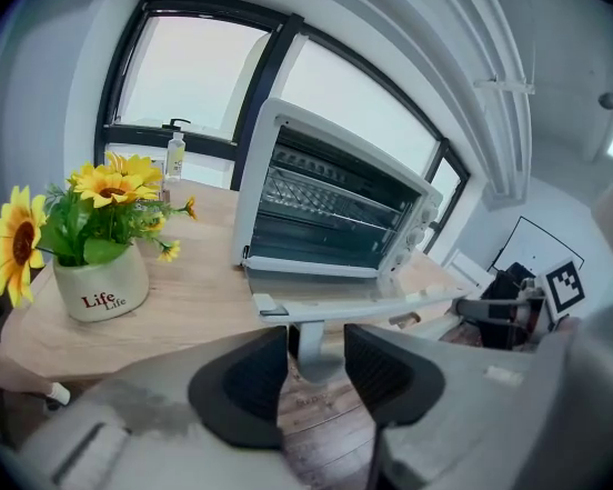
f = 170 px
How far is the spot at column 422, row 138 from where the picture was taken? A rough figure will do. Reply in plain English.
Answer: The range from the camera to the spot at column 422, row 138 is 117 centimeters.
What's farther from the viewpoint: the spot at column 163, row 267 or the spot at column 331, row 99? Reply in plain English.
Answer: Of the spot at column 163, row 267 and the spot at column 331, row 99, the one with the larger depth is the spot at column 331, row 99.
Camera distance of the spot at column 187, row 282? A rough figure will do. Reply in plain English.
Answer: The distance between the lens and the spot at column 187, row 282 is 22 centimeters.
